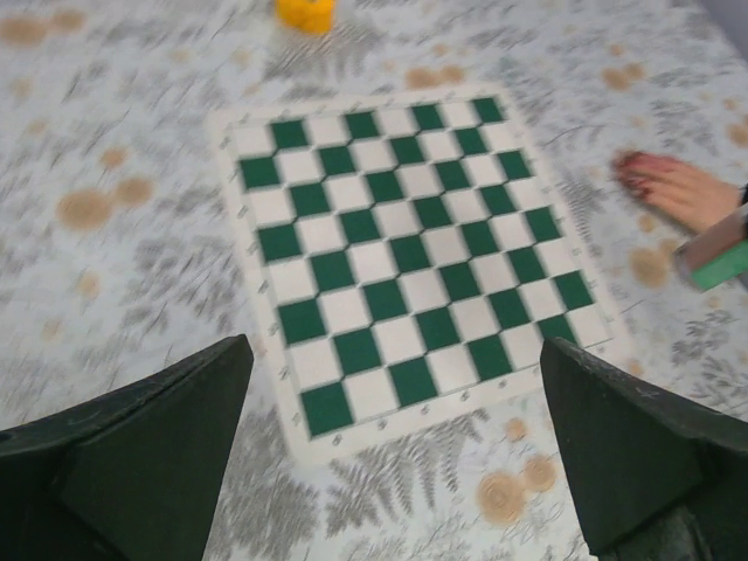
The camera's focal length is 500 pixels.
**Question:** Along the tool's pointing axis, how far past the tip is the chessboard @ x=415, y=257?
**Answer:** 9.3 in.

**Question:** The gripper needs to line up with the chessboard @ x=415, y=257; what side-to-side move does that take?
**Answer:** 0.7 in to the right.

